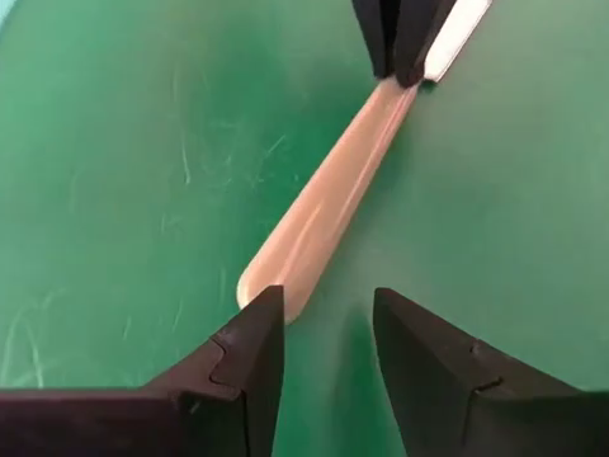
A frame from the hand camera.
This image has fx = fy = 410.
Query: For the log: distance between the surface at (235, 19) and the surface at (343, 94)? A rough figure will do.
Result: 0.05 m
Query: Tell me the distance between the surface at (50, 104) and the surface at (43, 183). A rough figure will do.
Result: 0.03 m
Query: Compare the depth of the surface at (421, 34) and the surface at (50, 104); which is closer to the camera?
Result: The surface at (421, 34)
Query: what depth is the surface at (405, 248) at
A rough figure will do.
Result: 0.13 m
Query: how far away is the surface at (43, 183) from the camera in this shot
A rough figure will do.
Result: 0.13 m
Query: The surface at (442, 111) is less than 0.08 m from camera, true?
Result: No
